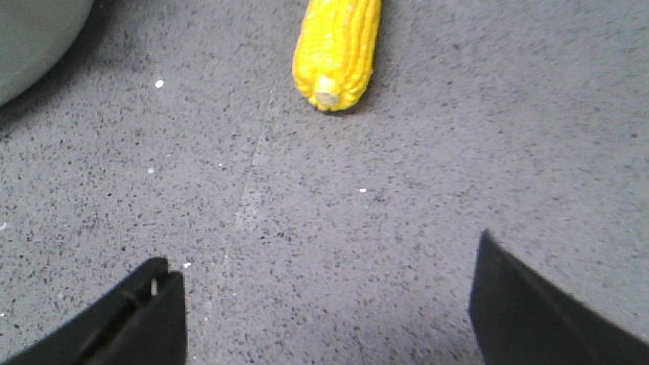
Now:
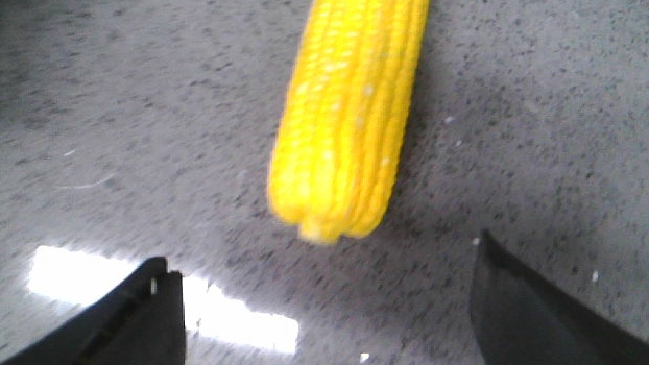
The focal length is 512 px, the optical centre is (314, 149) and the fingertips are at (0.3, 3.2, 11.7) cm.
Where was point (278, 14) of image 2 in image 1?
[292, 9]
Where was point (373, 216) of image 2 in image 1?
[359, 75]
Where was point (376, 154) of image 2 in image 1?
[358, 41]
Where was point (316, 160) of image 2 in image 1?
[322, 39]
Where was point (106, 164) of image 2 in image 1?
[184, 88]
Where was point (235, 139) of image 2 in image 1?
[268, 72]
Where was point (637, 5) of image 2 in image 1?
out of view
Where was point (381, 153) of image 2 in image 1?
[361, 42]
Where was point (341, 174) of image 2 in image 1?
[337, 45]
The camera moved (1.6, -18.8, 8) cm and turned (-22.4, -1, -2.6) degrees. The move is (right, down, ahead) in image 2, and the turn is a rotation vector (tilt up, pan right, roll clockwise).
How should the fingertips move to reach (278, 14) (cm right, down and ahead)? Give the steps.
Same point in image 1: (292, 9)
Lens distortion: small
With the camera's turn undone = (292, 9) rotated by (22.4, 1, 2.6) degrees = (310, -247)
Parallax in y = -247 - 14 = -261 px
Pixels from centre = -247 - 149 = -396 px
Depth = (focal length · move down - pixels from centre · move ahead) / parallax = (512 · (-18.8) - (-396) · 8) / (-261) = (-9625.6 - (-3168)) / (-261) = -6457.6 / (-261) = 24.7 cm
Right of the camera = (x - centre x) · depth / focal length = (278 - 314) · 24.7 / 512 = -1.7 cm
Down from the camera = (y - centre y) · depth / focal length = (14 - 149) · 24.7 / 512 = -6.5 cm
From the fingertips = (right, down, depth) - fingertips = (-1.7, -6.5, 24.7) - (0.3, 3.2, 11.7) = (-2.0, -9.7, 13.0) cm
Would closing now pinch that exact spot? no
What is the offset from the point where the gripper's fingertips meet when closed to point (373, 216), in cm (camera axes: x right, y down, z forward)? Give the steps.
Same point in image 1: (359, 75)
Lens distortion: small
With the camera's turn undone = (359, 75) rotated by (22.4, 1, 2.6) degrees = (384, -152)
Parallax in y = -152 - 216 = -368 px
Pixels from centre = -152 - 149 = -301 px
Depth = (focal length · move down - pixels from centre · move ahead) / parallax = (512 · (-18.8) - (-301) · 8) / (-368) = (-9625.6 - (-2408)) / (-368) = -7217.6 / (-368) = 19.6 cm
Right of the camera = (x - centre x) · depth / focal length = (373 - 314) · 19.6 / 512 = 2.3 cm
Down from the camera = (y - centre y) · depth / focal length = (216 - 149) · 19.6 / 512 = 2.6 cm
From the fingertips = (right, down, depth) - fingertips = (2.3, 2.6, 19.6) - (0.3, 3.2, 11.7) = (2.0, -0.6, 7.9) cm
Would closing now pinch that exact spot? no
